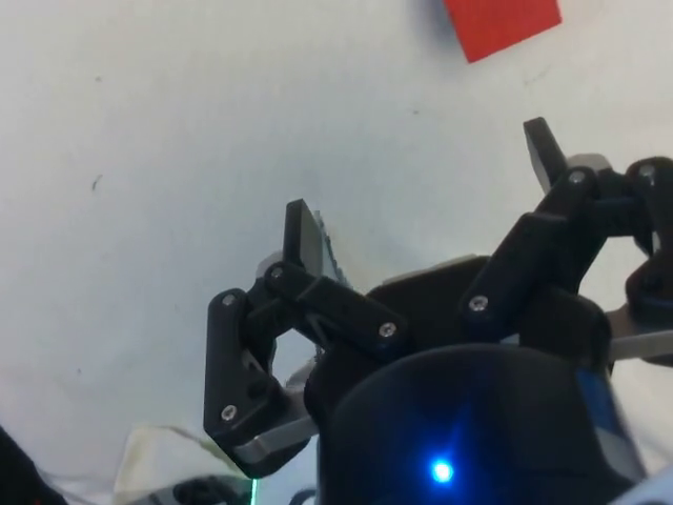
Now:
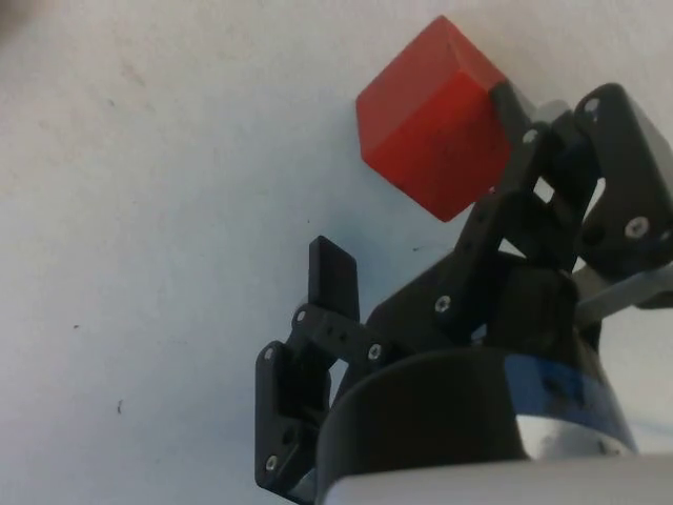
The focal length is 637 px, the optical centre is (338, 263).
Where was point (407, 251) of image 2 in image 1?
[407, 112]
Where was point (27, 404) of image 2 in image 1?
[11, 148]
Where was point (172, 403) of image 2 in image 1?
[146, 196]
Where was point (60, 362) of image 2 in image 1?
[65, 113]
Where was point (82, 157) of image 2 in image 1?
out of view
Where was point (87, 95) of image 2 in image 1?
out of view
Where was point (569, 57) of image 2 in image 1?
out of view
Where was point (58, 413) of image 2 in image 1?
[34, 169]
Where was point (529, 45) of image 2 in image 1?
out of view
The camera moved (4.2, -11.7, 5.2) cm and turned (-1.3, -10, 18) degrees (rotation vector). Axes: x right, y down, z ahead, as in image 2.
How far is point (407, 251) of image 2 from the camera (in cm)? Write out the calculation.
Match in image 1: (407, 112)
Lens distortion: small
Corrected for the turn = (407, 112) rotated by (1.3, 10, -18) degrees = (467, 60)
Shift in y = 60 - 251 = -191 px
Pixels from centre = 60 - 263 = -203 px
Depth = (focal length × move down - pixels from centre × move ahead) / shift = (637 × (-11.7) - (-203) × 5.2) / (-191) = (-7452.9 - (-1055.6)) / (-191) = -6397.3 / (-191) = 33.5 cm
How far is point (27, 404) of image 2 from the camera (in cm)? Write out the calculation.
Match in image 1: (11, 148)
Lens distortion: small
Corrected for the turn = (11, 148) rotated by (1.3, 10, -18) degrees = (119, 225)
Shift in y = 225 - 404 = -179 px
Pixels from centre = 225 - 263 = -38 px
Depth = (focal length × move down - pixels from centre × move ahead) / shift = (637 × (-11.7) - (-38) × 5.2) / (-179) = (-7452.9 - (-197.6)) / (-179) = -7255.3 / (-179) = 40.5 cm
